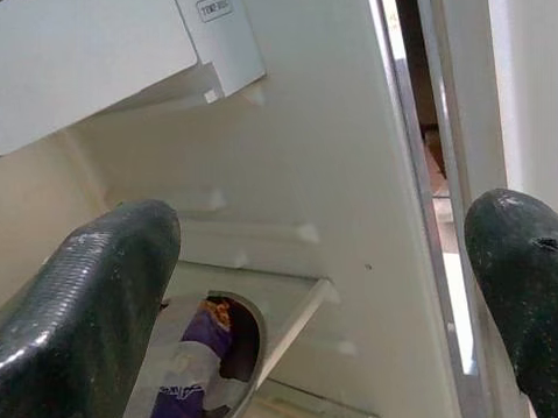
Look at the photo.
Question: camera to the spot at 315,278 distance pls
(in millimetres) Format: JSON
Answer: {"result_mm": 404}

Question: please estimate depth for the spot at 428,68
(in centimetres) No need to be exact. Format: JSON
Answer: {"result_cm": 26}

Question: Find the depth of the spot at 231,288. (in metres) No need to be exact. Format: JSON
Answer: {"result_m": 0.44}

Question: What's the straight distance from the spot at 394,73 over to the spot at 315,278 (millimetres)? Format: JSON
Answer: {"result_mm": 195}

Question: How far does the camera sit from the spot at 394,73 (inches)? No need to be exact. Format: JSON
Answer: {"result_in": 11}

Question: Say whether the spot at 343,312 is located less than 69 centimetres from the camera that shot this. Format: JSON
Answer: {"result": true}

